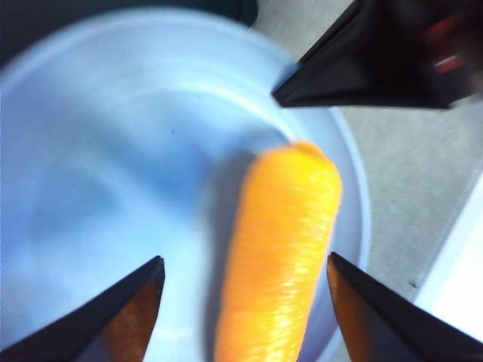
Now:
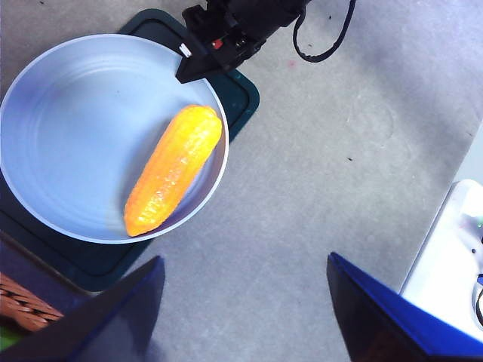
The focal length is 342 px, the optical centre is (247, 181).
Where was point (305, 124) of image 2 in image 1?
hidden
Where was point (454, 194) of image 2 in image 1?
out of view
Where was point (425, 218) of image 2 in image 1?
[459, 184]
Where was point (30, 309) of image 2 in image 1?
out of view
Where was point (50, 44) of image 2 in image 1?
out of view
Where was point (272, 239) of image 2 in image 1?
hidden
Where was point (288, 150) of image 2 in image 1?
hidden
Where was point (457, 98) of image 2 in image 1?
out of view
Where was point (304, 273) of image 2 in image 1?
hidden
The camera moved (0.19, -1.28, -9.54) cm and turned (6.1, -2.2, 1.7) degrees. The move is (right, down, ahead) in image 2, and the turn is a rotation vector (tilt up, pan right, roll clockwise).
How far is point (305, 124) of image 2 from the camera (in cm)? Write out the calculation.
Match in image 1: hidden, so can't triangulate
Estimated depth ~ 40.2 cm
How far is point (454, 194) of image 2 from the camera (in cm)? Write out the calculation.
Match in image 1: out of view, so can't triangulate
Estimated depth ~ 42.9 cm
